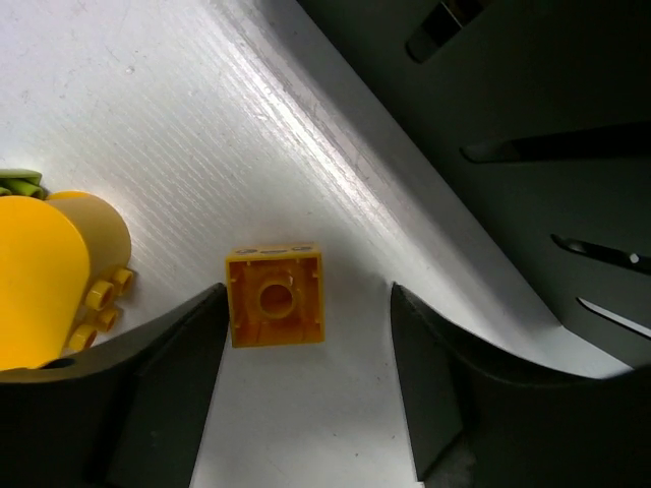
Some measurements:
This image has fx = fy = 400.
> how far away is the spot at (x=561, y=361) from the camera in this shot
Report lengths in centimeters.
17.2
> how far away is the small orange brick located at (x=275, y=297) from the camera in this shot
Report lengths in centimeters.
13.7
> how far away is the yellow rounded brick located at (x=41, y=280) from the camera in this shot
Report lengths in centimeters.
11.8
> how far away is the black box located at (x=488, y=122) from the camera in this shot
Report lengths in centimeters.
8.9
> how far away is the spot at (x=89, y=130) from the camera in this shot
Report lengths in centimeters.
14.0
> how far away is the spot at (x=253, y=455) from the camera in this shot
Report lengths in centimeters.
16.9
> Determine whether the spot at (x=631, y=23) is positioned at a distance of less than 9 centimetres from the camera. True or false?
True.
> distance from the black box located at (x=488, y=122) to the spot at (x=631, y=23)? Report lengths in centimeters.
4.4
